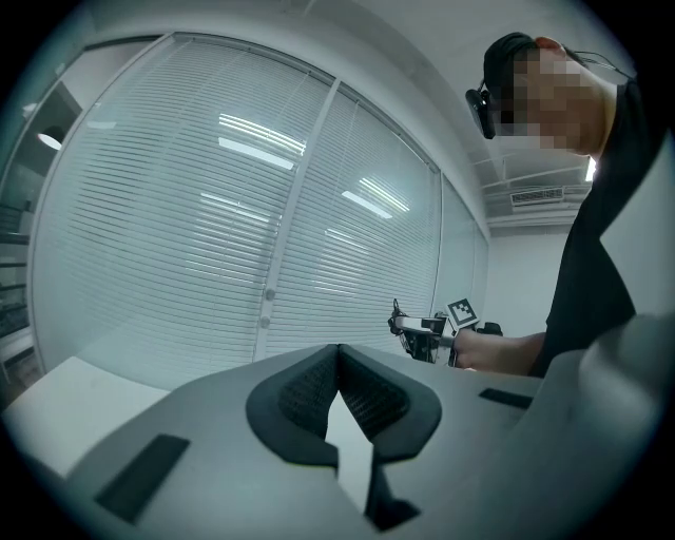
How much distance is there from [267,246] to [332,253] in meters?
0.275

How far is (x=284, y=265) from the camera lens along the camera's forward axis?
58.1cm

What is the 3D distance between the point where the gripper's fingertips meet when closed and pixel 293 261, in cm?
52.8

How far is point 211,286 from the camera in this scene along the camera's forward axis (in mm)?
452

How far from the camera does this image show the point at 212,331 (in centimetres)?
45.0

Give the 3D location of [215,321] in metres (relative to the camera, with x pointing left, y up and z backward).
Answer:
(0.425, -0.183, -0.457)

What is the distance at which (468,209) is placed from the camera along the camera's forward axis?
1.728 meters

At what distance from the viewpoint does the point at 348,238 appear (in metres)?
0.735

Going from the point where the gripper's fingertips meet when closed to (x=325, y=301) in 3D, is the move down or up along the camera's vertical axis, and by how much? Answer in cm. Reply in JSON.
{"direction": "down", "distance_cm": 8.9}

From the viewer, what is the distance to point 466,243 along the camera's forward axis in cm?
169.5

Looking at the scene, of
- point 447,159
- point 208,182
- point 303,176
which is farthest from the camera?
point 447,159

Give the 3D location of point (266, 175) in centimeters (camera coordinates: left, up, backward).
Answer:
(27.6, 35.7, -53.0)

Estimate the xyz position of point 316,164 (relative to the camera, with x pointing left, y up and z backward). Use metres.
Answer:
(0.096, 0.469, -0.635)

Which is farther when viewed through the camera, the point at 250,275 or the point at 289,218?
the point at 289,218

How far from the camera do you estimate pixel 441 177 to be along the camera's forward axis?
1262mm

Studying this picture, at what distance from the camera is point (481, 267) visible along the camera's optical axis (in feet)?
7.348

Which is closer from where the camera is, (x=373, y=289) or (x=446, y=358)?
(x=446, y=358)

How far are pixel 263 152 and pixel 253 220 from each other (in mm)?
289

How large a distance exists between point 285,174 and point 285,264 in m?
0.360

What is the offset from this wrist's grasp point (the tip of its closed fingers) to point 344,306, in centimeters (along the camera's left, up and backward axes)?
(-2.0, -12.6, -62.6)

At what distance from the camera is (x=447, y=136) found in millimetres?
1470

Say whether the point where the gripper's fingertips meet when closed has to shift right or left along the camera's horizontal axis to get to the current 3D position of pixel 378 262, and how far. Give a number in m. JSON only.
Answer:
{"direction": "right", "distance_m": 0.207}

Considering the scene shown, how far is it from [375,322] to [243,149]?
103.0 centimetres

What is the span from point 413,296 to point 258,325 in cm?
97.8

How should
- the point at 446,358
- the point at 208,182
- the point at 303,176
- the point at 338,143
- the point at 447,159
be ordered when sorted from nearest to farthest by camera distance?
the point at 446,358 → the point at 208,182 → the point at 303,176 → the point at 338,143 → the point at 447,159

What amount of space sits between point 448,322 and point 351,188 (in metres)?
0.701

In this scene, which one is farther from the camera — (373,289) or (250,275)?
(373,289)
